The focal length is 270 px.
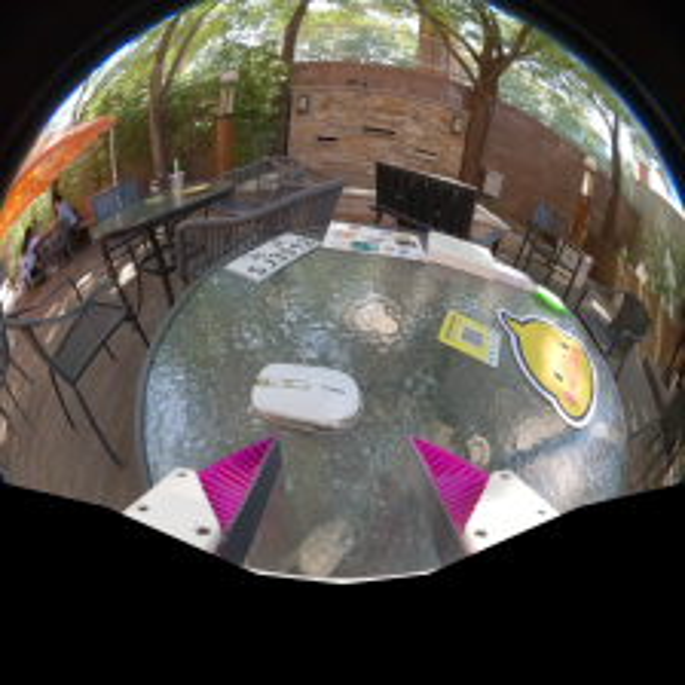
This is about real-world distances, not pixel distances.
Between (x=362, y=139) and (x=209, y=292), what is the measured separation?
3.941 m

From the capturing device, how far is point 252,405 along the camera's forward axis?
0.235 metres

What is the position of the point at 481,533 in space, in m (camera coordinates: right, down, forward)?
(0.046, 0.063, 0.061)

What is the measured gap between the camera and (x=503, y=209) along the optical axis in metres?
3.584

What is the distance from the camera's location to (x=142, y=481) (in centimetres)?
15.5

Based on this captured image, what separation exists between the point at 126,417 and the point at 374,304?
1243mm

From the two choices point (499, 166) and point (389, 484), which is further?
point (499, 166)

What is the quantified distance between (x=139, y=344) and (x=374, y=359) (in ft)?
5.033

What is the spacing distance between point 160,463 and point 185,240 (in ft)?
2.649

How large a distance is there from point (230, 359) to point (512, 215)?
16.687 feet

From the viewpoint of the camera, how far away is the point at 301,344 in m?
0.300

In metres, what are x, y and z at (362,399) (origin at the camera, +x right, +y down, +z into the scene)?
(0.019, 0.055, 0.254)

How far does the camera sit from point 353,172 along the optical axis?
3414mm

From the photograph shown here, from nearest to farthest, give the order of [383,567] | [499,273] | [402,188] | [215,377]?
[383,567]
[215,377]
[499,273]
[402,188]

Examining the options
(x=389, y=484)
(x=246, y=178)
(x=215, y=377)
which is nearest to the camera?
(x=389, y=484)

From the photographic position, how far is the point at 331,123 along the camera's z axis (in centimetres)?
287.8

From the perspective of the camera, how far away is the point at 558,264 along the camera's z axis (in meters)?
1.815

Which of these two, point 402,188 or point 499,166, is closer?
point 402,188

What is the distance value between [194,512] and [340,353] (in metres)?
0.237

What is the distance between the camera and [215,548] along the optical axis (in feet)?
0.181

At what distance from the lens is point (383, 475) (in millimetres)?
199

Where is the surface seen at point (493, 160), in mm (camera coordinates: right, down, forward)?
(2452, -2943, 3025)

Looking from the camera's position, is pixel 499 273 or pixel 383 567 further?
pixel 499 273
